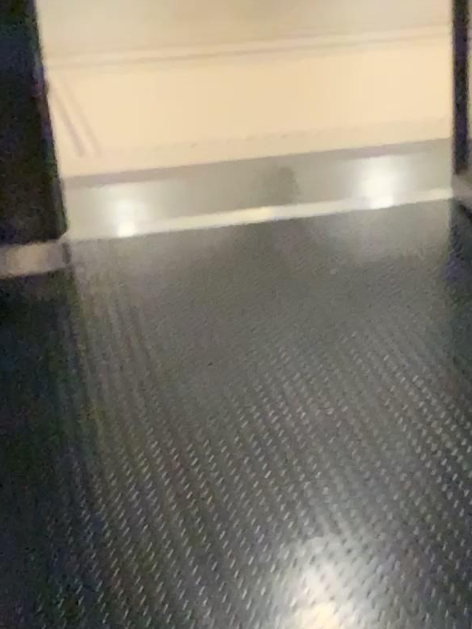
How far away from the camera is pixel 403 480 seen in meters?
2.59

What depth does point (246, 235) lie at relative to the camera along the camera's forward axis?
4395mm

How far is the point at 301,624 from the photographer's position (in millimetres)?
2175

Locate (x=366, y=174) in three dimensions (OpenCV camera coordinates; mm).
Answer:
(471, -499, 4597)

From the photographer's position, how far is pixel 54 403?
2987 millimetres

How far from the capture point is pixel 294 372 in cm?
312

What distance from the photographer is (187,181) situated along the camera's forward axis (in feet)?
15.3

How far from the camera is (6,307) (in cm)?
355

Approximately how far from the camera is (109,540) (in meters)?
2.47

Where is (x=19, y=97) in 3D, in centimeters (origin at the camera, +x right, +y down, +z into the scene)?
(-62, -62, 377)

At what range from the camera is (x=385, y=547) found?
2376mm
